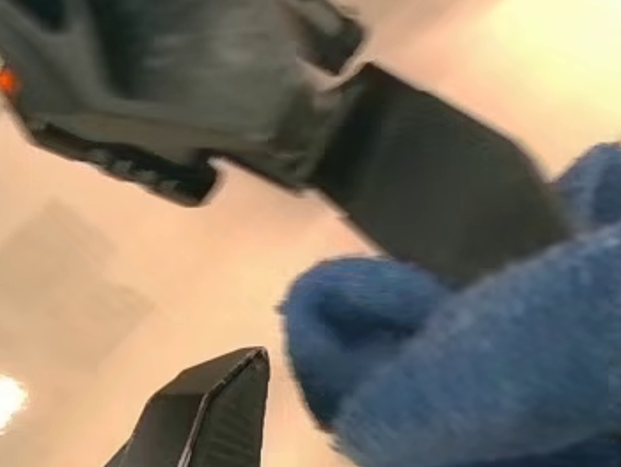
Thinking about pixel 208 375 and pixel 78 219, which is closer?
pixel 208 375

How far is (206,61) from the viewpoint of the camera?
0.281 ft

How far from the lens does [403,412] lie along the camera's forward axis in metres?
0.08

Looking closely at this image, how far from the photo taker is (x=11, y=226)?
22.7 cm

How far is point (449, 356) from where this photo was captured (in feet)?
0.24

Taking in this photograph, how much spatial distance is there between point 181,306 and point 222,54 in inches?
4.68

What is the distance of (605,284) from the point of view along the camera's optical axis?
0.216 feet

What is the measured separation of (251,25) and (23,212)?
16.9 centimetres

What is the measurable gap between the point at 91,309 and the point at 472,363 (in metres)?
0.15

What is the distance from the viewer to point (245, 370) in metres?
0.09

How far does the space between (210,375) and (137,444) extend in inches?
0.56

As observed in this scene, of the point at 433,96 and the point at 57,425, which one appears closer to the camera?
the point at 433,96

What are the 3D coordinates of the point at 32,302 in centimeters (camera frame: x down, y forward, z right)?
(2.1, 20.9, -8.1)

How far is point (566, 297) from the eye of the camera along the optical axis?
0.220ft

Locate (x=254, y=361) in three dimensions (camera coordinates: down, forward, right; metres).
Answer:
(0.018, 0.095, -0.008)

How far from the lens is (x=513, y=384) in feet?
0.23

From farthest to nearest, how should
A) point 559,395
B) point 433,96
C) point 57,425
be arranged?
point 57,425 → point 433,96 → point 559,395

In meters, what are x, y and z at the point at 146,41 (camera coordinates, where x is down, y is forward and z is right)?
(-0.023, 0.087, -0.019)

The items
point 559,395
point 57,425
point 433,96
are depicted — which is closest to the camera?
point 559,395

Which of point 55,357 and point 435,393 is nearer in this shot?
point 435,393

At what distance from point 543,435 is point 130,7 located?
2.70 inches

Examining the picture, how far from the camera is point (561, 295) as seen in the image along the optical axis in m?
0.07
